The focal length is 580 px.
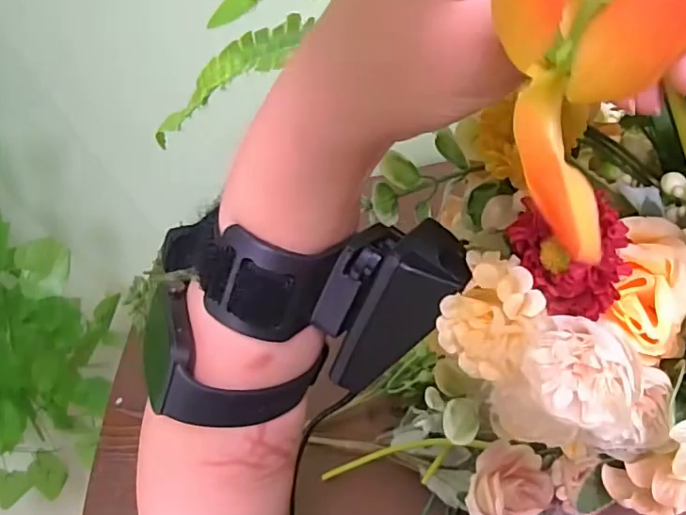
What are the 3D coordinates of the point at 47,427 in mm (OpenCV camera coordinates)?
(-450, 219, 748)

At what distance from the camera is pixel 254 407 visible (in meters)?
0.208

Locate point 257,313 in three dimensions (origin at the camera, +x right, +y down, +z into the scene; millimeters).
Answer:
(-28, 17, 185)

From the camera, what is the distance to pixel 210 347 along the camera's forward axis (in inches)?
7.94

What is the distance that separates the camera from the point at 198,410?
201 millimetres

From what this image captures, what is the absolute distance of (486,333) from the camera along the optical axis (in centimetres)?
17.3

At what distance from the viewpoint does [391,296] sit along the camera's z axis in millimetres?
191

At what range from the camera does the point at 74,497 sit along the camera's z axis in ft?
2.320

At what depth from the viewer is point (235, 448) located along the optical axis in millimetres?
218

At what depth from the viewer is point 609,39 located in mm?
91

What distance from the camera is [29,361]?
26.85 inches
